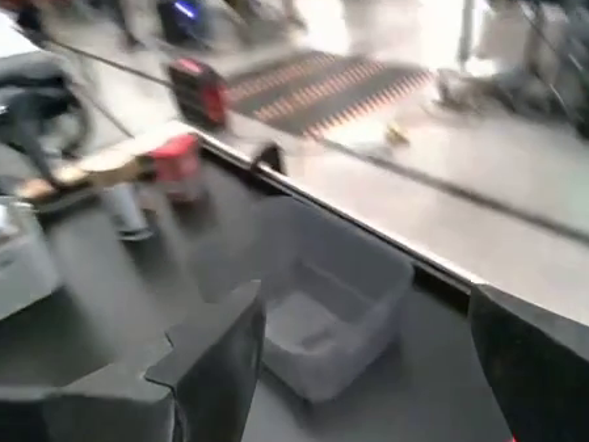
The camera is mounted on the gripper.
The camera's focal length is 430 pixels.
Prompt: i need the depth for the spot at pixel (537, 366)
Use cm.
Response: 7.3

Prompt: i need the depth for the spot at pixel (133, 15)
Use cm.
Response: 455.1

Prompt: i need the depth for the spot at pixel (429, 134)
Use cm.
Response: 258.8

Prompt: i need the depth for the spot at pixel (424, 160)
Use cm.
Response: 234.4

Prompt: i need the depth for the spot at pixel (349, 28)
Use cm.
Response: 411.4

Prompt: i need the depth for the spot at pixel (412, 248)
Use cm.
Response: 49.3

